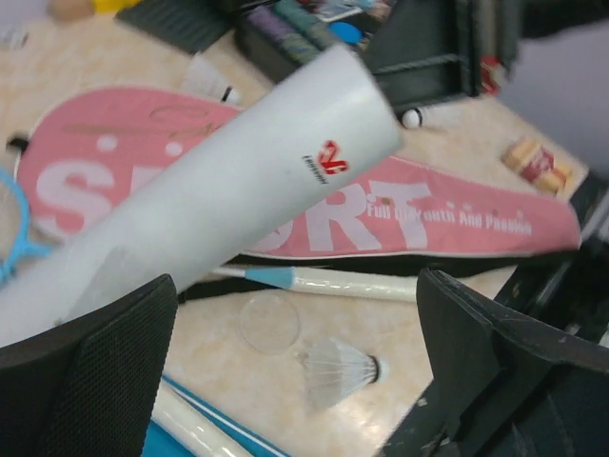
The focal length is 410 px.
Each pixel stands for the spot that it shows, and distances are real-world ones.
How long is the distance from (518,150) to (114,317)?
67.5 cm

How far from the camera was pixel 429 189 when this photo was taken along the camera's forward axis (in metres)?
0.533

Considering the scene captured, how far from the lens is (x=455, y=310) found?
0.103 meters

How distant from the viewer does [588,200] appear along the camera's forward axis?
651 mm

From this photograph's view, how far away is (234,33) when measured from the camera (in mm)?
621

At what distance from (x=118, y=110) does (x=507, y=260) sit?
0.504m

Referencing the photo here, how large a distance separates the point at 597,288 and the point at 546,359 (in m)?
0.542

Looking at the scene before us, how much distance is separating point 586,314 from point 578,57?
0.433 meters

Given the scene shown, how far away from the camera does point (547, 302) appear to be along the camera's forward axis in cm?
51.0

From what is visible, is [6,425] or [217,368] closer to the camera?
[6,425]

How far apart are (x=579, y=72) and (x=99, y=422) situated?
833 mm

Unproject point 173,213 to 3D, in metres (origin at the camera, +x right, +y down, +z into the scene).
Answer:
(-0.065, -0.007, 0.203)

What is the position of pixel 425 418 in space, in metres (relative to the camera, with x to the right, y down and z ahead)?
(0.120, 0.188, 0.405)

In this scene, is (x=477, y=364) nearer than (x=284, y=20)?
Yes

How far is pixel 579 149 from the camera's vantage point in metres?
0.741

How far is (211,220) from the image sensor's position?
20.4cm

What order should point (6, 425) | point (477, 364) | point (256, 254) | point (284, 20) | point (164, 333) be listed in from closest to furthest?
point (6, 425) → point (477, 364) → point (164, 333) → point (256, 254) → point (284, 20)

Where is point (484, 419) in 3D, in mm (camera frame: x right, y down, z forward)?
(39, 42, 89)

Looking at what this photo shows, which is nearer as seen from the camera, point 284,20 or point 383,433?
point 383,433

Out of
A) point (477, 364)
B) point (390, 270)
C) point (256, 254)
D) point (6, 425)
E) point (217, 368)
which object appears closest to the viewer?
point (6, 425)

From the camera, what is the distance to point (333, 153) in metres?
0.197

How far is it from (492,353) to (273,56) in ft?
1.903

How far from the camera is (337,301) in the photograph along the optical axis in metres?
0.447
